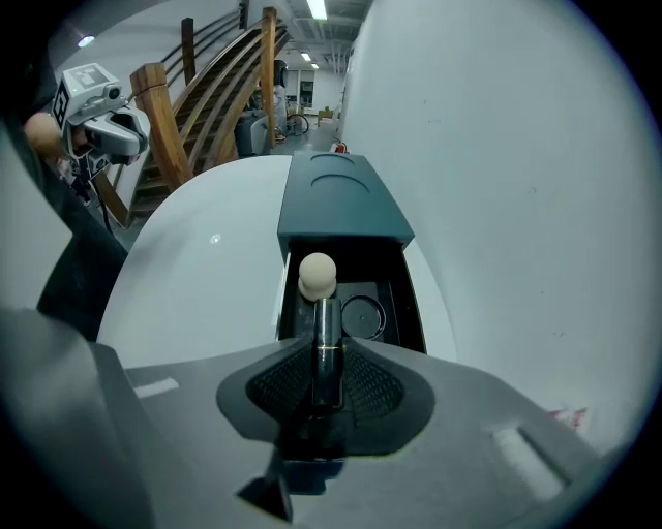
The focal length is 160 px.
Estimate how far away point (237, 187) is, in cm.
30.9
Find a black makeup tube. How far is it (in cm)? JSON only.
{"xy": [326, 321], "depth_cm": 12.0}
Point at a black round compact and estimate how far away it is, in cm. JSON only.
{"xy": [360, 317], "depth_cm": 16.4}
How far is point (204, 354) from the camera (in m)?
0.131
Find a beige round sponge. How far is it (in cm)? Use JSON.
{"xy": [318, 273], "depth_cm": 14.1}
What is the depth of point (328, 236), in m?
0.154
